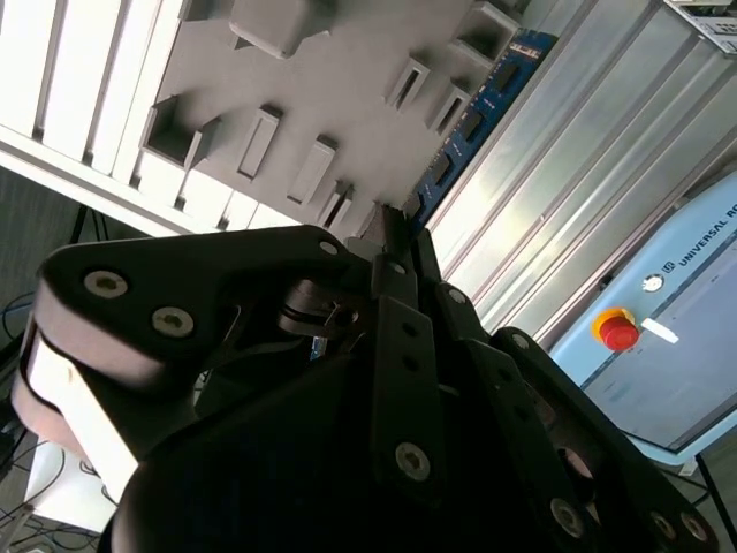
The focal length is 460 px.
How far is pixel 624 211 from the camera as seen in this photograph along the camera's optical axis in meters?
0.383

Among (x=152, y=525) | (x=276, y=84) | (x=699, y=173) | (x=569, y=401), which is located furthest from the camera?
(x=699, y=173)

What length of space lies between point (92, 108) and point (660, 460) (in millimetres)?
648

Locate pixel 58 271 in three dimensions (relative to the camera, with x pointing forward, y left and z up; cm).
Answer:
(7.3, 5.0, 0.0)

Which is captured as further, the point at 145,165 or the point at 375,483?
the point at 145,165

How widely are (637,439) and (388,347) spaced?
1.668 feet

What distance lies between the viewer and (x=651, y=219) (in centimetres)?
38.6

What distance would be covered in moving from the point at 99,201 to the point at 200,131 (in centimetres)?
13.9

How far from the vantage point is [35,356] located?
0.079m

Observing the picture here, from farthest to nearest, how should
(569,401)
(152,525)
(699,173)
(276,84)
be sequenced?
(699,173)
(276,84)
(569,401)
(152,525)

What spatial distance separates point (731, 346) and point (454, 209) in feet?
0.988

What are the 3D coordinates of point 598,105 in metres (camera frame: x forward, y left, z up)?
(0.340, -0.174, 0.126)

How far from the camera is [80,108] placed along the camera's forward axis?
0.351m

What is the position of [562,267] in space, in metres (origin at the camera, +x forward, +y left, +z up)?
(0.411, -0.177, 0.004)

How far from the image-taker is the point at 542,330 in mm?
445

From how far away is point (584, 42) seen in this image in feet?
1.044

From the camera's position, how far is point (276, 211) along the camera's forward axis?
391 mm

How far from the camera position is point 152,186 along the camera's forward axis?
383mm

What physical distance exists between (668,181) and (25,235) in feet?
5.221

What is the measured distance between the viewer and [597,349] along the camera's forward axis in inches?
16.29

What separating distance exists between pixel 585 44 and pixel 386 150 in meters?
0.158

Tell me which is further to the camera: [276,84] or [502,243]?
[502,243]

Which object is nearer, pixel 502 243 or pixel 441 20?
pixel 441 20
